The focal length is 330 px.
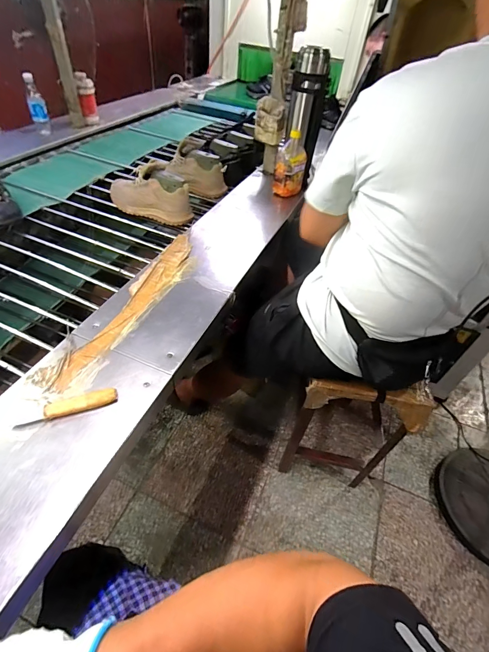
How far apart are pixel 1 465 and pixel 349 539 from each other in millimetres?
1035

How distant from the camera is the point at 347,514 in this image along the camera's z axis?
1118mm

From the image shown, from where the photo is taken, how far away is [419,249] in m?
0.54

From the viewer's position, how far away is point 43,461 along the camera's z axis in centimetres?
48.8

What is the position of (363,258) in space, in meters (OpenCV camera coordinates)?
(0.223, -0.127, 0.617)

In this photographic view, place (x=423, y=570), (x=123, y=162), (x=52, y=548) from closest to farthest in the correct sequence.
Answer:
1. (x=52, y=548)
2. (x=423, y=570)
3. (x=123, y=162)

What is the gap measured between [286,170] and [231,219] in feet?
0.80

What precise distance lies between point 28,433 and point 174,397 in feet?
2.70

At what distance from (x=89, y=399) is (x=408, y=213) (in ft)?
2.01

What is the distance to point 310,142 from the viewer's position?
1109 mm

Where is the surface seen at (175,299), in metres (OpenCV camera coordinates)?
(-0.157, -0.060, 0.742)

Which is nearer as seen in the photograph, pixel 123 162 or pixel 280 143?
pixel 280 143

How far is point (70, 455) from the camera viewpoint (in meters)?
0.50

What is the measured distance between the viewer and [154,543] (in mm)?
1021

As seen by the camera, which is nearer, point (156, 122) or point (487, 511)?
point (487, 511)

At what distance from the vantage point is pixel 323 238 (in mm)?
741

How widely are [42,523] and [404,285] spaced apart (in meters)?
0.65

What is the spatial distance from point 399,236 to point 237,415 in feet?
3.20

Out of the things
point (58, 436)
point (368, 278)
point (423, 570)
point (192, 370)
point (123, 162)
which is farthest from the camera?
point (123, 162)

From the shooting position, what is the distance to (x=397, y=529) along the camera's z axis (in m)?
1.10

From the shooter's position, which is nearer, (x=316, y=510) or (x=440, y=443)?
(x=316, y=510)

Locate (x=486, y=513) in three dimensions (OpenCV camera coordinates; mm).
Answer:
(817, 632, 1104)

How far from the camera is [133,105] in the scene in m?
1.76
